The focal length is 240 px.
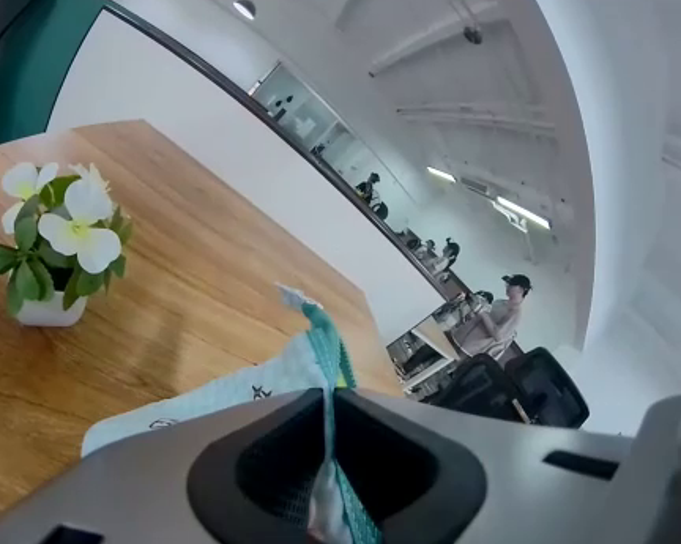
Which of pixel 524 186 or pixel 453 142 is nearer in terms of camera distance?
pixel 524 186

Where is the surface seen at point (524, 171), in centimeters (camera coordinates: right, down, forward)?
(314.0, -170.4, 335.6)

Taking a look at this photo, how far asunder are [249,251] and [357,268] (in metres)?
0.512

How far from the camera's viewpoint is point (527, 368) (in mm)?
659

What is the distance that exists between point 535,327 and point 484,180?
117.72 inches

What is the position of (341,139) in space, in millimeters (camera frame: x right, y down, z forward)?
(49, -3195, 5308)

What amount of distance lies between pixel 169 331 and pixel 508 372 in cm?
94.9

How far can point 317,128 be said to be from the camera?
5.283 metres

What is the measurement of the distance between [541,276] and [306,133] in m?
5.962

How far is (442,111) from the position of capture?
3.929 m

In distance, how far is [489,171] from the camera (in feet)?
13.644

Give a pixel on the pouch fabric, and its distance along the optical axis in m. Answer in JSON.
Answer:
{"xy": [331, 462], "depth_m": 0.093}

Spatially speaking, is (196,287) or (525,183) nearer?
(196,287)

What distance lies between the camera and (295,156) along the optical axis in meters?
0.663

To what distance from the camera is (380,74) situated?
4391 mm

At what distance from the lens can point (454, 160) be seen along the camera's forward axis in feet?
16.135

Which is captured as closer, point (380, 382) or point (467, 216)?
point (380, 382)

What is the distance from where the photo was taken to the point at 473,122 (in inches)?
135.31
